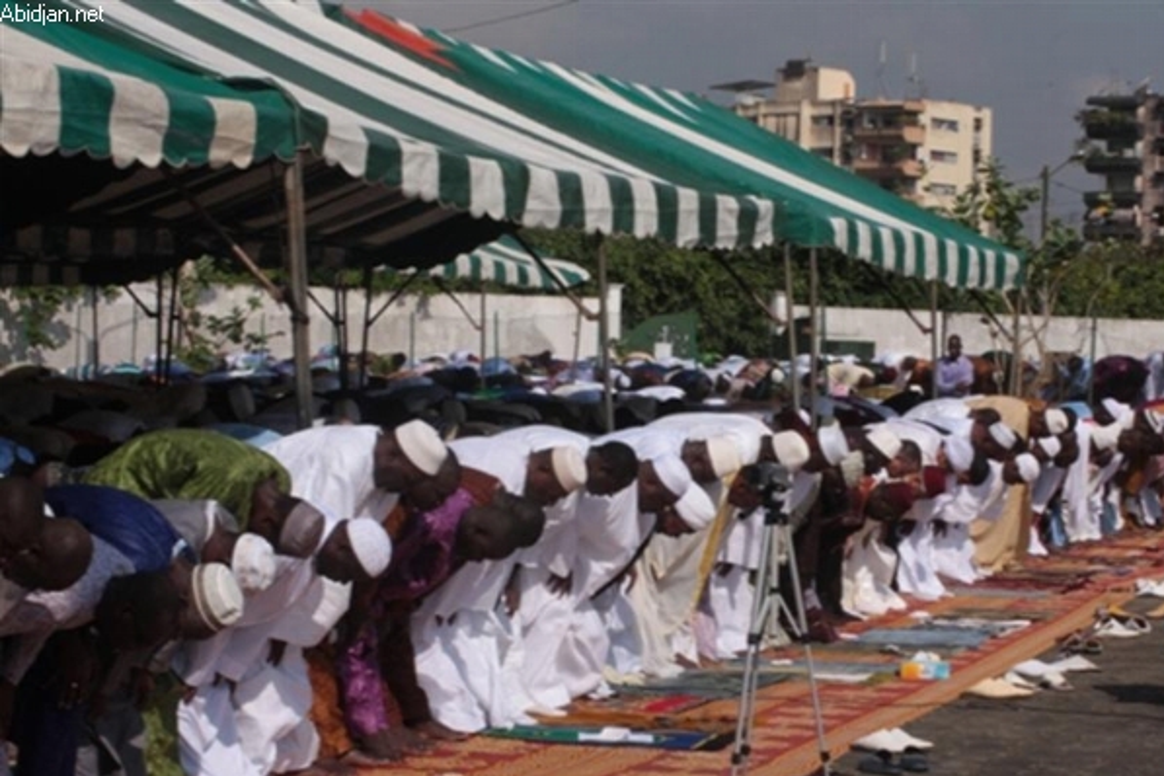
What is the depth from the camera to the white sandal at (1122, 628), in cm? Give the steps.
Edge pixels: (1092, 627), (1151, 628)
Physical size across the view ~ 36.6 cm
Apparent size = sqrt((1151 - 1092)**2 + (628 - 627)**2) = 59 px
Focal length ~ 2890 px
Distance from the camera = focal length * physical size / apparent size = 2890 * 36.6 / 59 = 1792.8 cm
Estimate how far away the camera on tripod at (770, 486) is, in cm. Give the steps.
Edge pixels: (770, 462), (770, 509)
Physical size across the view ~ 15.8 cm
Apparent size = 509 - 462 = 47 px
Distance from the camera = focal length * physical size / apparent size = 2890 * 15.8 / 47 = 971.5 cm
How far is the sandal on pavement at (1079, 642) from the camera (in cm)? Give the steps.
Edge pixels: (1058, 646), (1101, 648)
Physical size across the view ~ 24.9 cm
Apparent size = sqrt((1101 - 1058)**2 + (648 - 646)**2) = 43 px
Distance from the camera = focal length * physical size / apparent size = 2890 * 24.9 / 43 = 1673.5 cm
